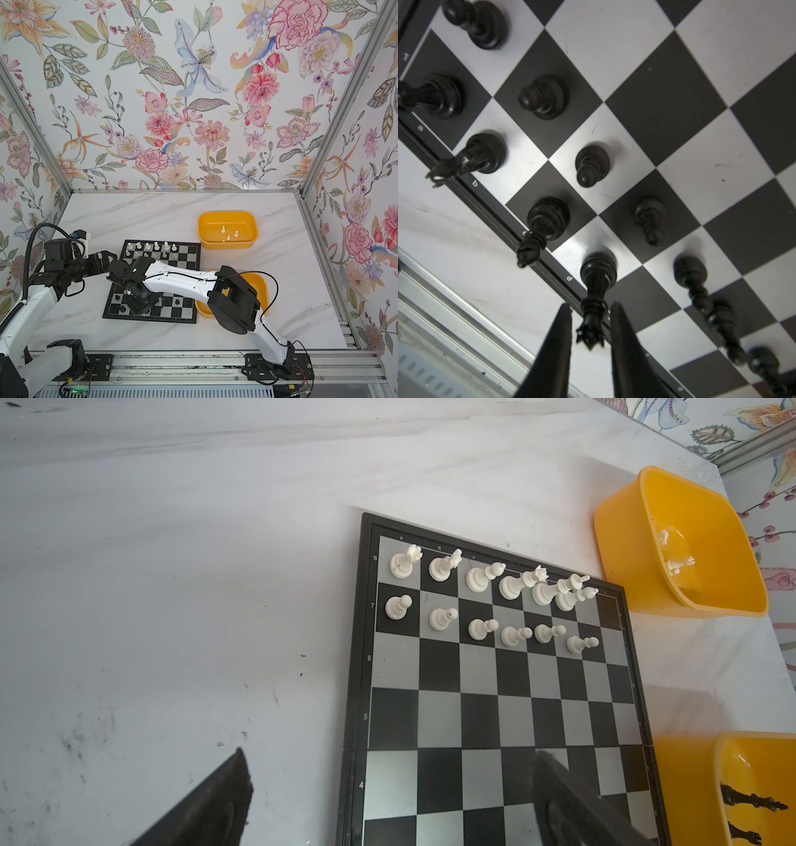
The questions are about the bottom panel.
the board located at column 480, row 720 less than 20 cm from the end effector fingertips yes
